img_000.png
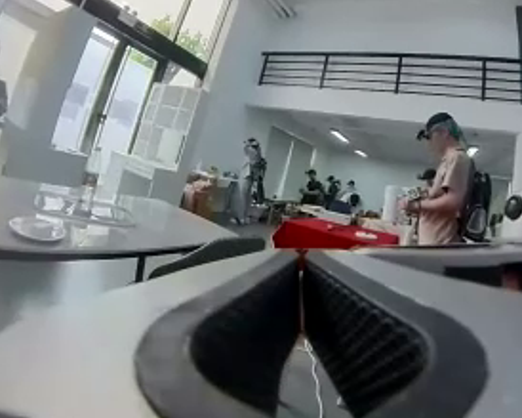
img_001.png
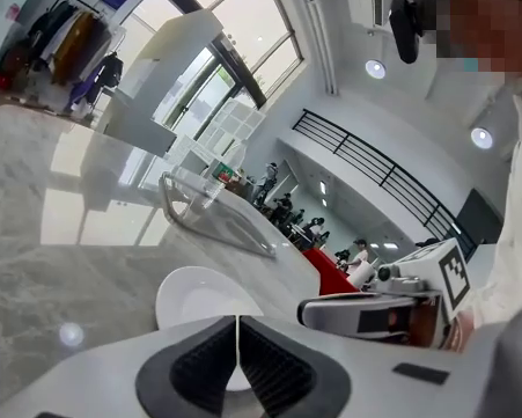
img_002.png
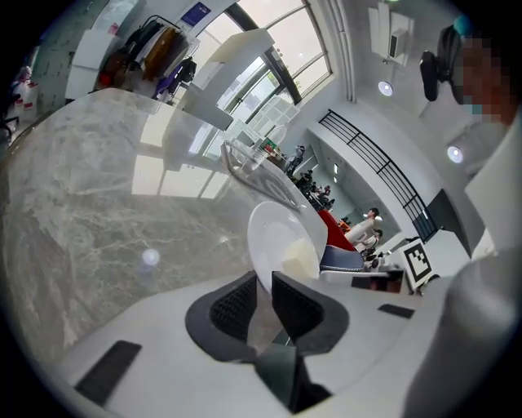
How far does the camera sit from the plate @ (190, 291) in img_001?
0.17 metres.
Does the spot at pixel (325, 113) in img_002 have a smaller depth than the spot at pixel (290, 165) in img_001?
Yes.
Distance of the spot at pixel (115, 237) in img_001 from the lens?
0.16 metres.
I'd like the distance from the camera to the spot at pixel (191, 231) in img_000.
1.25 metres.
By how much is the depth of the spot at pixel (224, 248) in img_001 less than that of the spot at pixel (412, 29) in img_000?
3.81 metres.
